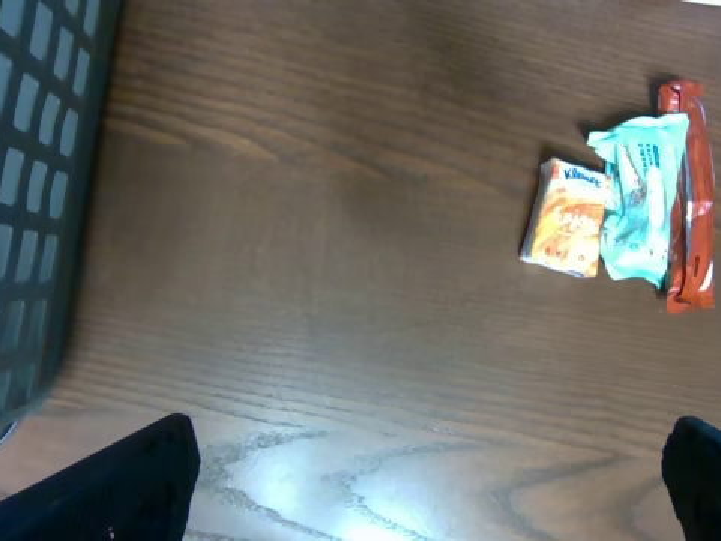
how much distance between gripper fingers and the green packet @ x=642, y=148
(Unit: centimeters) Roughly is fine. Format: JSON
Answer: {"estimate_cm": 31}
